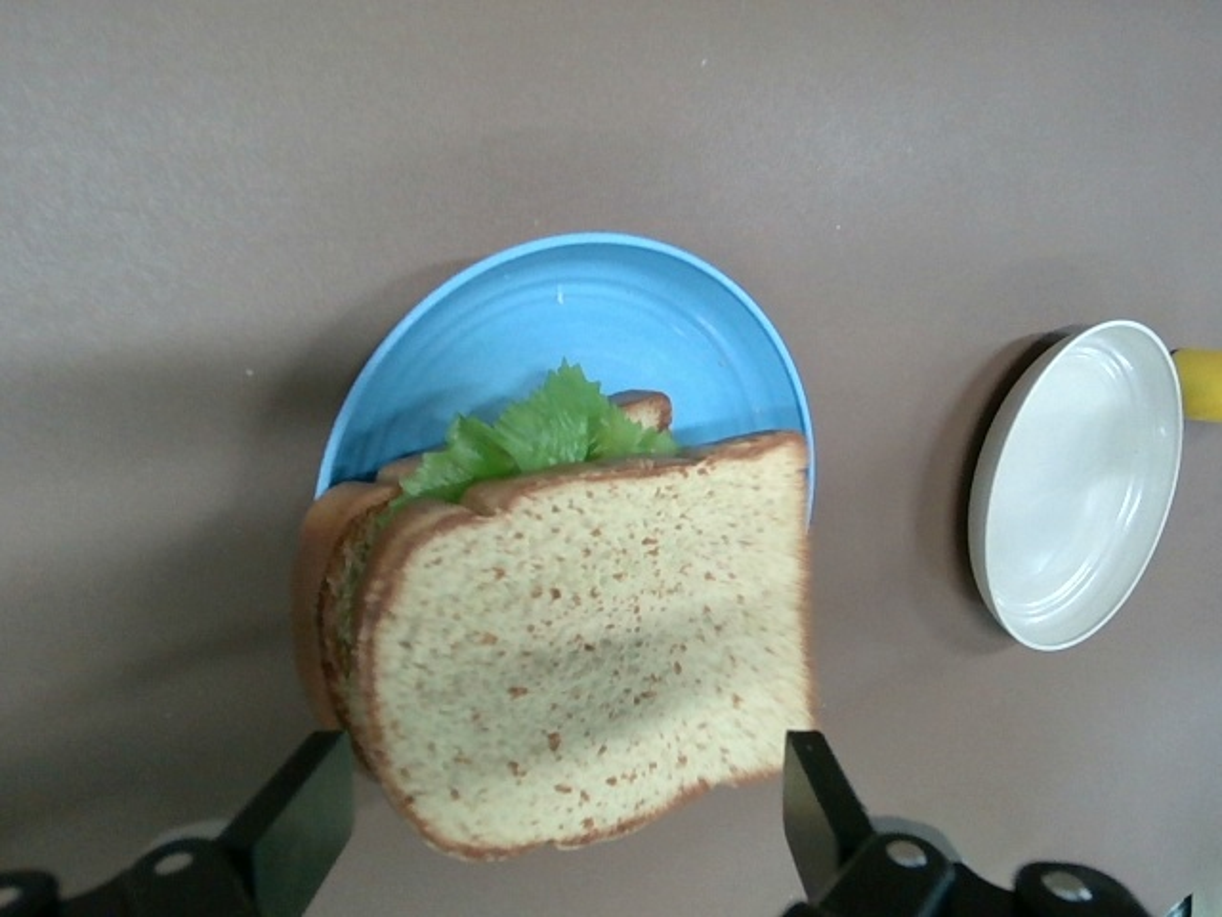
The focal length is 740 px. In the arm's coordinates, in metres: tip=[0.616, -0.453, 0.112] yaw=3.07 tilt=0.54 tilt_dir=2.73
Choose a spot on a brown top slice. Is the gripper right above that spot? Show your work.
Brown top slice: pixel (594, 669)
Going straight down, the gripper lands at: (507, 670)
Offset right in the picture ~ 0.026 m
Offset up in the picture ~ -0.007 m
Picture right, in the arm's axes = (cos(yaw), sin(yaw)) = (cos(3.07), sin(3.07)) = (-0.997, 0.072)
Picture up, in the arm's axes = (-sin(yaw), cos(yaw)) = (-0.072, -0.997)
Move = offset right * picture right + offset up * picture up = 0.026 * (-0.997, 0.072) + (-0.007) * (-0.072, -0.997) = (-0.025, 0.009) m
New position = tip + move = (0.616, -0.453) + (-0.025, 0.009) = (0.591, -0.444) m
Length of the move = sqrt((-0.025)**2 + 0.009**2) = 0.027 m
Lined up (within 0.02 m)? 0.027 >= 0.02, so no
